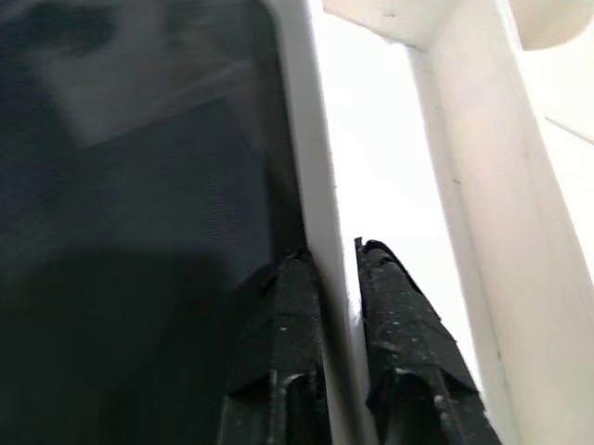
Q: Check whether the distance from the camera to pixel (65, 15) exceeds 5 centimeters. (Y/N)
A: Y
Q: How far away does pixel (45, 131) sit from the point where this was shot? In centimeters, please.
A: 10.1
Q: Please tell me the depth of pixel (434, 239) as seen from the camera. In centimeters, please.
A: 14.4
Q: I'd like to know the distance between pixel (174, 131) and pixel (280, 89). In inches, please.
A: 1.4
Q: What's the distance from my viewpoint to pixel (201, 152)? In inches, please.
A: 4.3
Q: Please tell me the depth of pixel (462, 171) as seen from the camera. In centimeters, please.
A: 15.8
